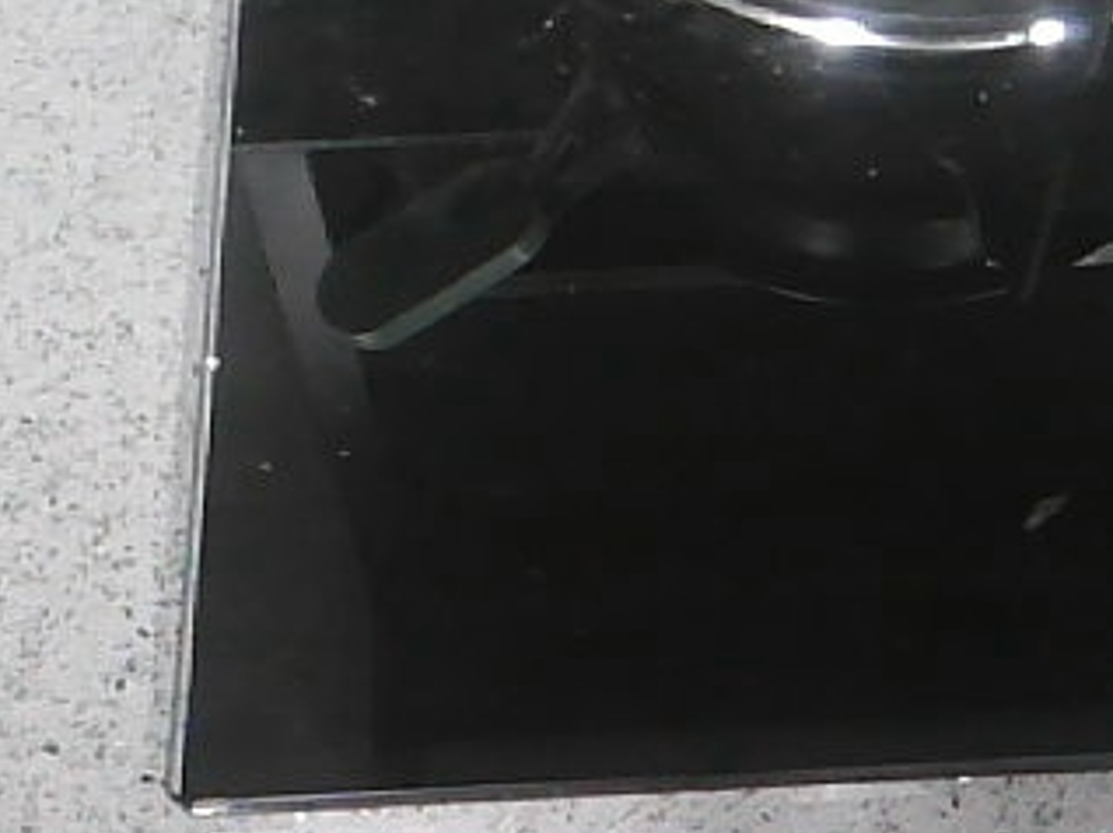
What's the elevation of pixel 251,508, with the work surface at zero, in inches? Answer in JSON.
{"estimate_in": 0.0}
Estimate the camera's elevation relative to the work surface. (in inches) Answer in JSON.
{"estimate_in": 10.3}
